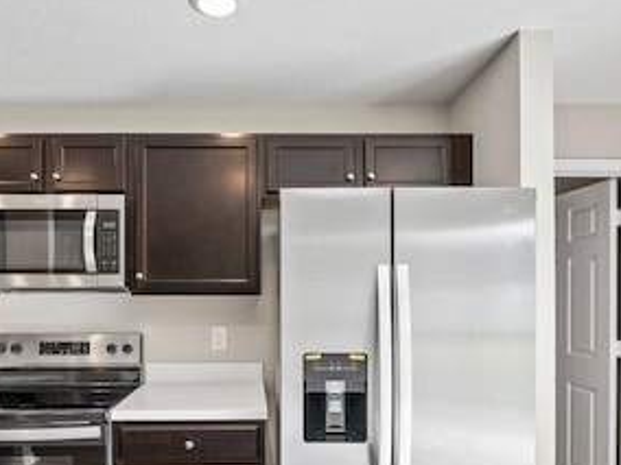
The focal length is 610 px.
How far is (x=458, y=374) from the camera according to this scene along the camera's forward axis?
2.17 m

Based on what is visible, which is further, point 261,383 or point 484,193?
point 261,383

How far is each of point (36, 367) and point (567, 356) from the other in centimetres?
312

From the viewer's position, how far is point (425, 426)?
7.01 ft

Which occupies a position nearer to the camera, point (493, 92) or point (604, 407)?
point (493, 92)

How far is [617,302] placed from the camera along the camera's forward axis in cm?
348

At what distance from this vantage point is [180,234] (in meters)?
2.83

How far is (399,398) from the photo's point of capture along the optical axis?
2.09m

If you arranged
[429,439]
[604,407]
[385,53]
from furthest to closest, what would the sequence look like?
[604,407], [385,53], [429,439]

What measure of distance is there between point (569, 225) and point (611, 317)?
2.26ft

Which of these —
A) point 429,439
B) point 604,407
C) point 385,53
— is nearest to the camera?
point 429,439

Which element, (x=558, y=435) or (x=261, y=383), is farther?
(x=558, y=435)

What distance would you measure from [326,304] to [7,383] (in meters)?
1.79

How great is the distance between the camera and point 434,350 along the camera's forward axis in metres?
2.17

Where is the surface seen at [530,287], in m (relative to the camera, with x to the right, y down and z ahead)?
(0.77, 0.21, 2.22)

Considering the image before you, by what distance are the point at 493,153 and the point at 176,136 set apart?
1.41m

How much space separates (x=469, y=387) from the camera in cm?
217

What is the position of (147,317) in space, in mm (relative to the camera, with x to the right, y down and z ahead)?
(-851, 450, 3058)

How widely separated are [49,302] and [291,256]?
60.9 inches

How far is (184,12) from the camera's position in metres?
2.24

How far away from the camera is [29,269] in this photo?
2.63 m

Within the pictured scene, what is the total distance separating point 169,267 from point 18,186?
2.62 feet

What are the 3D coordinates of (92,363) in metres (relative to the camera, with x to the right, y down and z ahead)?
(-1.11, 0.67, 2.93)
